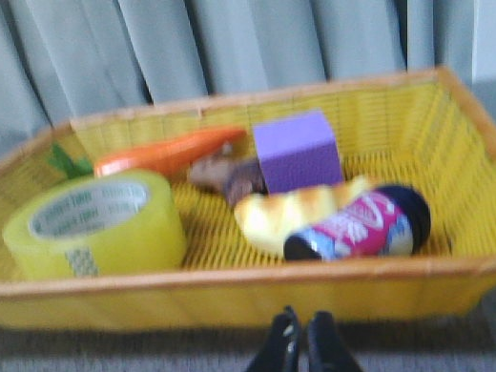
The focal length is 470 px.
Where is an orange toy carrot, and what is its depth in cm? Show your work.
Location: (167, 156)
Edges: (96, 176), (243, 137)
Apparent size = √((243 − 96)² + (176 − 137)²) = 152 px
Actual size ≈ 13.7 cm
Distance from the camera = focal length × actual size / apparent size = 470 × 13.7 / 152 = 42.4 cm
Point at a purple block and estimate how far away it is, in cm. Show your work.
Location: (297, 150)
Edges: (260, 163), (336, 144)
Apparent size = √((336 − 260)² + (163 − 144)²) = 78 px
Actual size ≈ 5.8 cm
Distance from the camera = focal length × actual size / apparent size = 470 × 5.8 / 78 = 34.9 cm
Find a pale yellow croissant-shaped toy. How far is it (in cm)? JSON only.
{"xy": [267, 218], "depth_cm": 31.4}
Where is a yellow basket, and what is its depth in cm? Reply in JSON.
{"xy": [415, 129], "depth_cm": 42.3}
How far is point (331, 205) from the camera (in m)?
0.302
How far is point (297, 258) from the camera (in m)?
0.263
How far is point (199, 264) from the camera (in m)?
0.339
